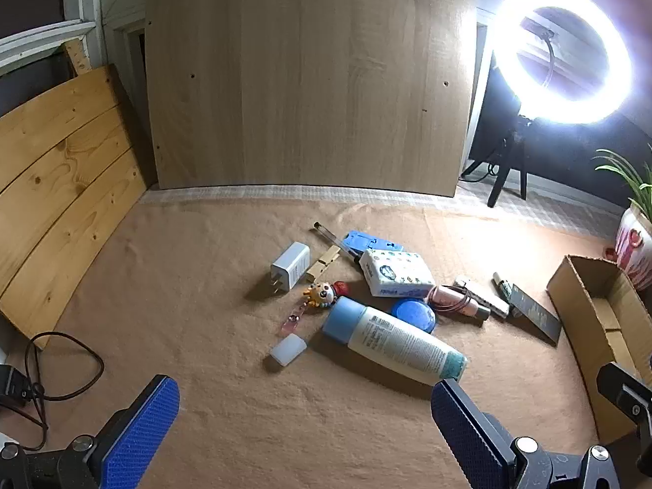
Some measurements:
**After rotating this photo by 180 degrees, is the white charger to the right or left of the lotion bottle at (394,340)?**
right

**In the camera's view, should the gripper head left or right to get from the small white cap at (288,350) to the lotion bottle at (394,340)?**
right

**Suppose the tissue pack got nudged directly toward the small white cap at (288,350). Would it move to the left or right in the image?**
left

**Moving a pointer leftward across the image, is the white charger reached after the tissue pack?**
yes

